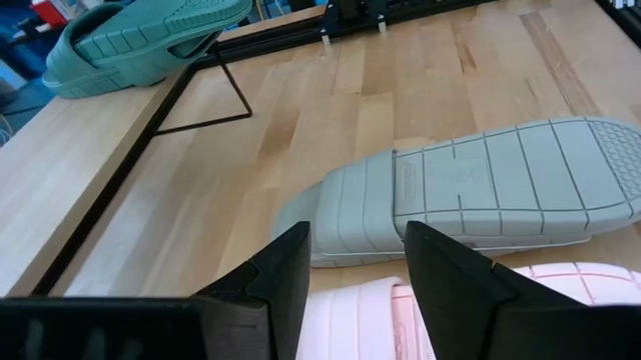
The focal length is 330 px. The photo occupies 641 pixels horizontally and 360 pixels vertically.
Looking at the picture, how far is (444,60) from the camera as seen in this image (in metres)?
0.486

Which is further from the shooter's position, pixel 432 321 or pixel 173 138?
pixel 173 138

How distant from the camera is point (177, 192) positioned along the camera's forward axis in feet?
1.519

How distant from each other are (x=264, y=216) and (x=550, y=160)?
0.287 metres

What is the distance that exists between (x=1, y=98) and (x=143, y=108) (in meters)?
4.320

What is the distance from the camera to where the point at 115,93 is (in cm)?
37.5

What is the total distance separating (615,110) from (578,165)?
0.549ft

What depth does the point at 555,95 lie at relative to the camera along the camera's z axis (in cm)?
37.8

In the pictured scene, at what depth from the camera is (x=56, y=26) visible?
199.9 centimetres

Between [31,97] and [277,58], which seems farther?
[31,97]

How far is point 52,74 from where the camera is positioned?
0.386 meters

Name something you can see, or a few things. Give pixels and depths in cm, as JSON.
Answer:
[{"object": "grey slide", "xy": [471, 195], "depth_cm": 25.4}]

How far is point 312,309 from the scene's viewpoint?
0.241 meters

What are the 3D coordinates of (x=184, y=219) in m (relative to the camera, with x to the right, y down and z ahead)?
(-0.181, 0.046, 0.422)

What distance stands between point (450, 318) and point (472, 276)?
0.40 inches

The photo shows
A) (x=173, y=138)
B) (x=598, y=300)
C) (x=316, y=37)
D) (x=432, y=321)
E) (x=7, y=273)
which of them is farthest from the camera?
(x=316, y=37)

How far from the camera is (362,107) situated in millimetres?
469

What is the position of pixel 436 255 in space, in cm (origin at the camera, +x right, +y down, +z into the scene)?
(2.9, 1.8, 8.2)
